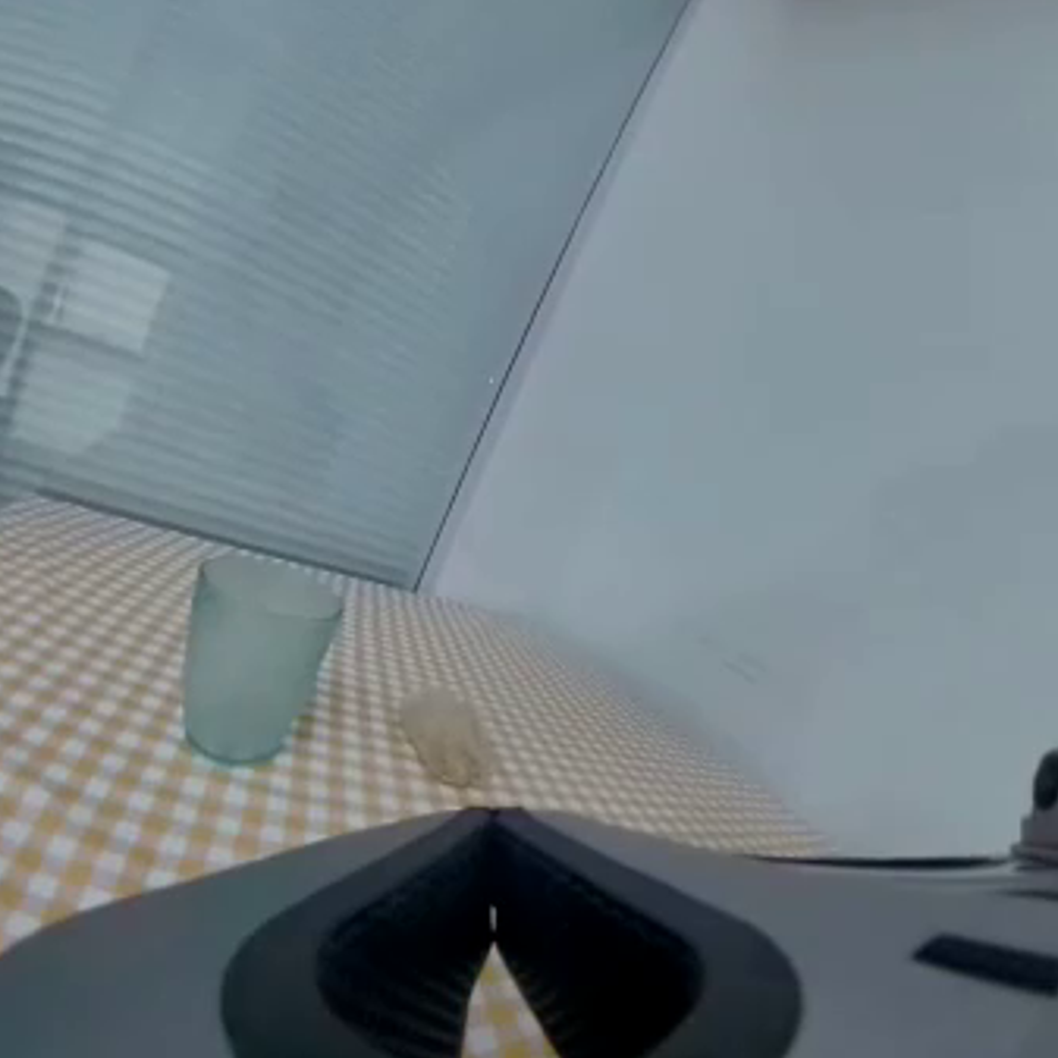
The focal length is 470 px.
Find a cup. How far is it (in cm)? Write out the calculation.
Location: (249, 660)
Opposite edges: (186, 647), (314, 679)
Apparent size = √((314 − 186)² + (679 − 647)²) = 132 px
Actual size ≈ 6.5 cm
Distance = focal length × actual size ÷ apparent size = 470 × 6.5 ÷ 132 = 23.1 cm
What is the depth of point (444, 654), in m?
0.52
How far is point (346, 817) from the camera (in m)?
0.24
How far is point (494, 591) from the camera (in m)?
0.81
